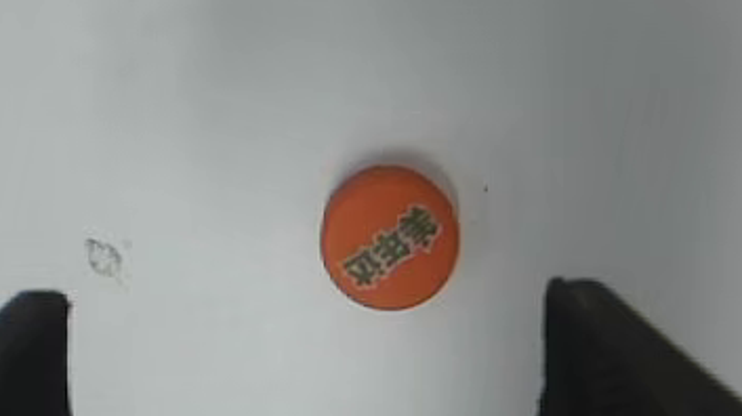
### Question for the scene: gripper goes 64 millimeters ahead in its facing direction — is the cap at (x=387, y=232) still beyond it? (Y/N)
Y

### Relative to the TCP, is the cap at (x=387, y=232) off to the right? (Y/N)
Y

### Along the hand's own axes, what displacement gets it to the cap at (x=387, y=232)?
18 millimeters right / 31 millimeters down / 87 millimeters forward

